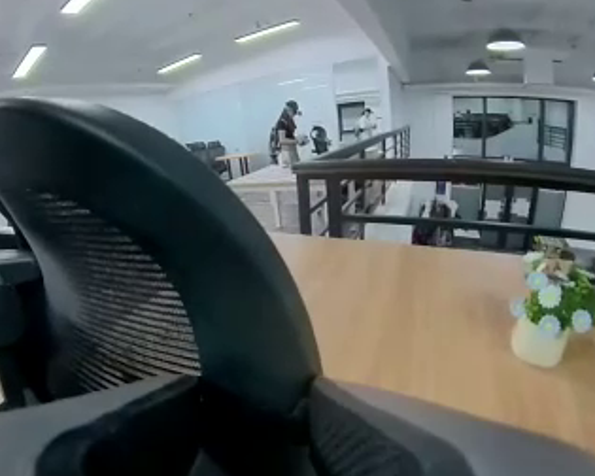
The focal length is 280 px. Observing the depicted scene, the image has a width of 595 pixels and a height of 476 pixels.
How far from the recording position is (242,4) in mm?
3974

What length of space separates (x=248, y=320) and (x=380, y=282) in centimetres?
73.9

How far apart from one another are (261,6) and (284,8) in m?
0.445

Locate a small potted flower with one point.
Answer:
(558,306)

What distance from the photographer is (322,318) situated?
0.660m

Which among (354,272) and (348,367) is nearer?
(348,367)

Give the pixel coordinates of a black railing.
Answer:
(501, 201)

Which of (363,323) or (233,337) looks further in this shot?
(363,323)

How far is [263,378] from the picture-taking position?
0.317 feet

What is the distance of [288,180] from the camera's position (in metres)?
2.355

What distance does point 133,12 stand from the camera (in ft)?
10.989

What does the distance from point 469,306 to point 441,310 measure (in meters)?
0.076

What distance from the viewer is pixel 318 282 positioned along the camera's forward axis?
809 millimetres

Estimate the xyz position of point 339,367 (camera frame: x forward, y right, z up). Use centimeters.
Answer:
(51.8, 8.3, -24.5)

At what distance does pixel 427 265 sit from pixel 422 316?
0.848 ft

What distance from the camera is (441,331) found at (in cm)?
58.1

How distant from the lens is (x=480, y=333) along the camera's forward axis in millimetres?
559

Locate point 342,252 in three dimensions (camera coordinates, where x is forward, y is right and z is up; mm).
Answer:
(983, 156, -49)

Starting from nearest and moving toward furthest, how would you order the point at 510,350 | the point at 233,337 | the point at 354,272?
the point at 233,337
the point at 510,350
the point at 354,272
